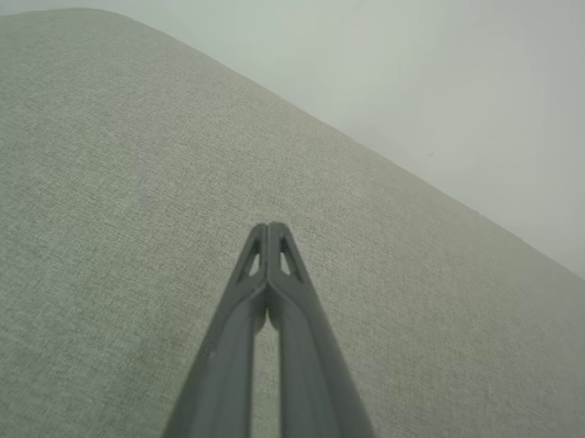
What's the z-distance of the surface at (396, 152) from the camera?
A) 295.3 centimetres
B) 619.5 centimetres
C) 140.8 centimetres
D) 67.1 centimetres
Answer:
D)
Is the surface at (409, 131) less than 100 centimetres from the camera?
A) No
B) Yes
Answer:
B)
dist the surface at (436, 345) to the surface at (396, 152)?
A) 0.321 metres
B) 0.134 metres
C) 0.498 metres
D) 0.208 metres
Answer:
C)
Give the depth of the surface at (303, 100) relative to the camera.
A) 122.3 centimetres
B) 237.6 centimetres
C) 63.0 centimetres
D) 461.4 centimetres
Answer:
C)
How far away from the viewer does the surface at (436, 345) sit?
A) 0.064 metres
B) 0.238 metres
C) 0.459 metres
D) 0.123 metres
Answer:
B)
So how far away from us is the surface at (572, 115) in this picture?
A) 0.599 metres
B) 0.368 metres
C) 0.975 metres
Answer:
A)
